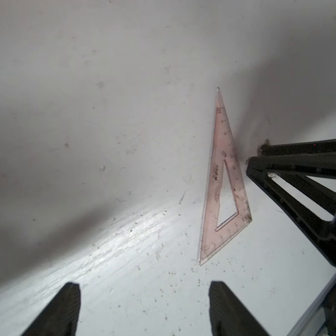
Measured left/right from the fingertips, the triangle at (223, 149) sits 7 centimetres to the right.
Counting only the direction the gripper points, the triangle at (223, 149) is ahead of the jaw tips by 11 centimetres.
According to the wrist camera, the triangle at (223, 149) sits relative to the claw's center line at 2 centimetres up.
